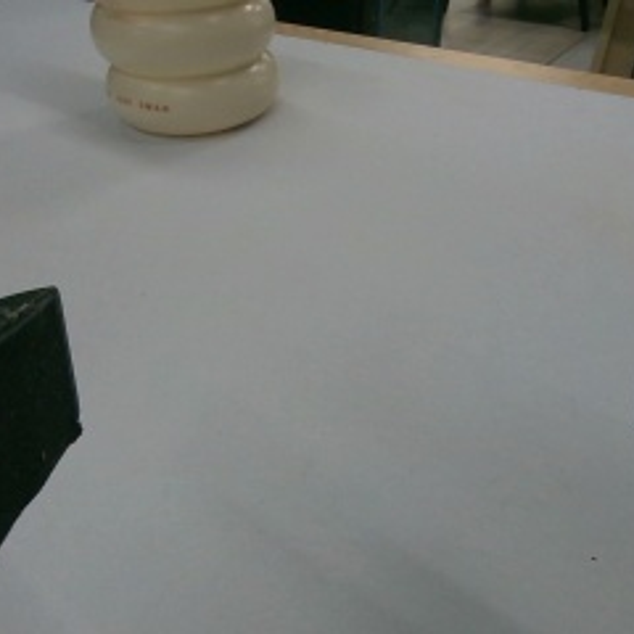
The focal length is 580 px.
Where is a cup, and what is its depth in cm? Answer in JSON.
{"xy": [183, 64], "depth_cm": 29.9}
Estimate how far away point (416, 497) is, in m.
0.152
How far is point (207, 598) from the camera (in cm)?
13.4
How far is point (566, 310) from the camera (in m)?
0.207
